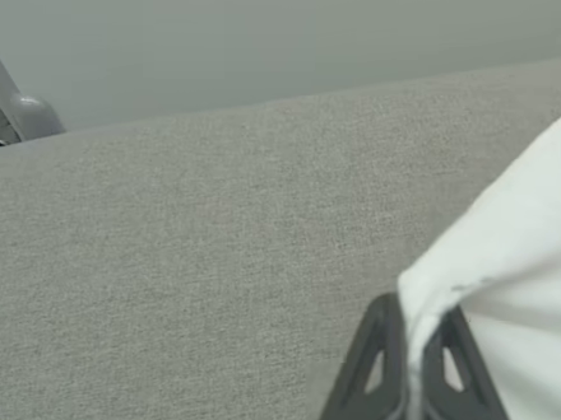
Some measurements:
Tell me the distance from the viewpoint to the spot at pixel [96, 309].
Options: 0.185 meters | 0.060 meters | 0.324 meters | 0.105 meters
0.324 meters
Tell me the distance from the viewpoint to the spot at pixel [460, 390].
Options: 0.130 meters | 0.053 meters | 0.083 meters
0.083 meters
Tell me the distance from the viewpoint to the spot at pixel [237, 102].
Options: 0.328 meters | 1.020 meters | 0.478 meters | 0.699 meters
0.699 meters
